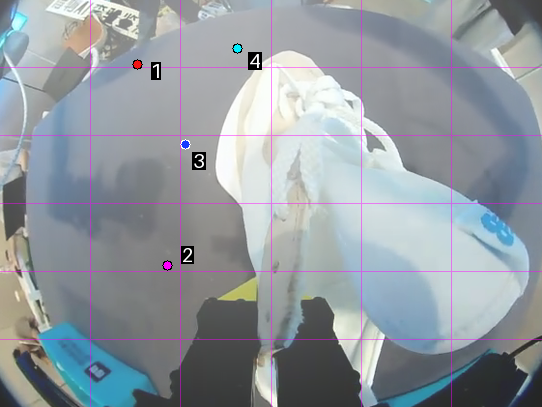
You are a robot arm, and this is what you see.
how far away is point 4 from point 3 145 millimeters
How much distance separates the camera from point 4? 209 millimeters
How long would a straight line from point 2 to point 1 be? 331 millimeters
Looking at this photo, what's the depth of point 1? 232 millimeters
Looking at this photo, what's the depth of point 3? 219 millimeters
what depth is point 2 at 225 millimeters
